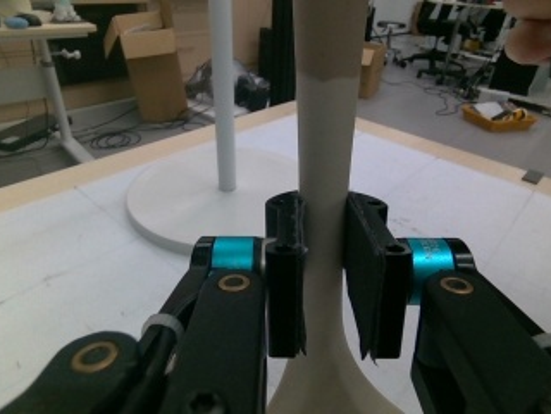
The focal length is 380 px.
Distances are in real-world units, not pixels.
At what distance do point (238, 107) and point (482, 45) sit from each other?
3140mm

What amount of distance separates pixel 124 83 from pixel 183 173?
2.491 m

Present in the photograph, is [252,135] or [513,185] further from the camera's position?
[252,135]

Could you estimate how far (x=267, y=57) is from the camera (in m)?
3.234

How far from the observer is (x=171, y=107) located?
2.354m

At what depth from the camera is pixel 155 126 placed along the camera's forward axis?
231.8cm

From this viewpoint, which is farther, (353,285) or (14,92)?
(14,92)

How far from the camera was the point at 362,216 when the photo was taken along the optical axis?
0.087 metres

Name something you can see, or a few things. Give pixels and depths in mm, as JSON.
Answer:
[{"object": "spatula", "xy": [322, 173], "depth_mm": 93}]

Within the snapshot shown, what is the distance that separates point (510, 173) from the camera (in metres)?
0.536

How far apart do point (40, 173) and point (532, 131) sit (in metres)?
3.101

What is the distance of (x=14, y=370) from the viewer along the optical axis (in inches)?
9.31

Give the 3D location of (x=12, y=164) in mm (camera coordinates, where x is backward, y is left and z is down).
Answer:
(-1833, 1266, -204)

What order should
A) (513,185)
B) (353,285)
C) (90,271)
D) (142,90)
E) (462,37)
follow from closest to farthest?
(353,285), (90,271), (513,185), (142,90), (462,37)

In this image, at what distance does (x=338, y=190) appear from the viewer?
94 millimetres

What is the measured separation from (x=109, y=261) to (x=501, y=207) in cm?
41.7

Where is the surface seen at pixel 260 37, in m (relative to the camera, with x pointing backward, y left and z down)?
(-3.189, 0.123, -1.449)

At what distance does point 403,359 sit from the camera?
250mm
